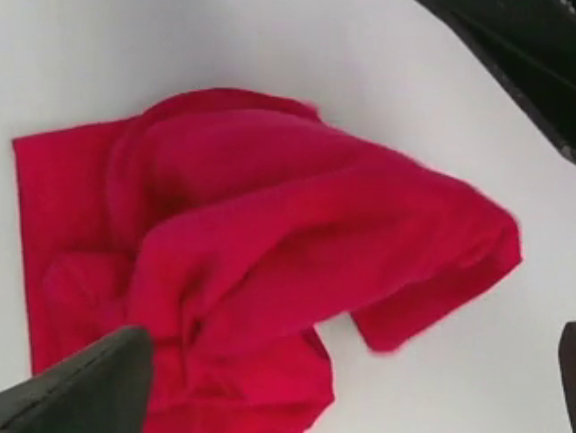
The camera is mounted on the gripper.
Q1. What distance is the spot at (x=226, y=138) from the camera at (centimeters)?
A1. 40.1 centimeters.

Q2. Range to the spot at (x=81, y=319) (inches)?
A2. 17.2 inches.

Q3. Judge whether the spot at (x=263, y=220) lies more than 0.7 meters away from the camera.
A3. No.

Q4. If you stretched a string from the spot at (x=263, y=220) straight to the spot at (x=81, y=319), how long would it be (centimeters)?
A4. 14.7 centimeters.

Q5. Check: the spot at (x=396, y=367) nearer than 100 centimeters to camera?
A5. Yes.

